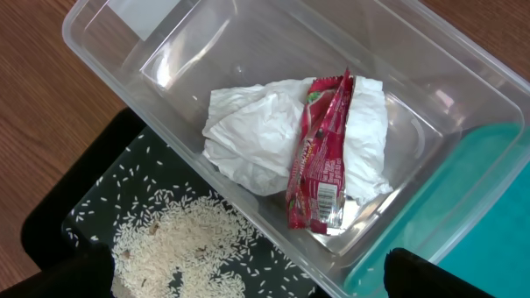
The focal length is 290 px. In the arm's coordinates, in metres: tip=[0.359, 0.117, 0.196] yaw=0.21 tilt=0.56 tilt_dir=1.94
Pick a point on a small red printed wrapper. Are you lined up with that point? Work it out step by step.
Small red printed wrapper: at (316, 180)
Where the gripper would land: (263, 222)
Offset right in the picture ≈ 0.042 m
Offset up in the picture ≈ 0.031 m
Picture right, in the arm's axes = (cos(yaw), sin(yaw)) = (cos(0.21), sin(0.21)) = (0.978, 0.208)
Picture up, in the arm's axes = (-sin(yaw), cos(yaw)) = (-0.208, 0.978)
Move = offset right · picture right + offset up · picture up = 0.042 · (0.978, 0.208) + 0.031 · (-0.208, 0.978) = (0.035, 0.039) m
New position = tip + move = (0.359, 0.117) + (0.035, 0.039) = (0.394, 0.156) m
Length of the move = √(0.035² + 0.039²) = 0.052 m
Lined up (within 0.02 m)? 0.052 ≥ 0.02, so no
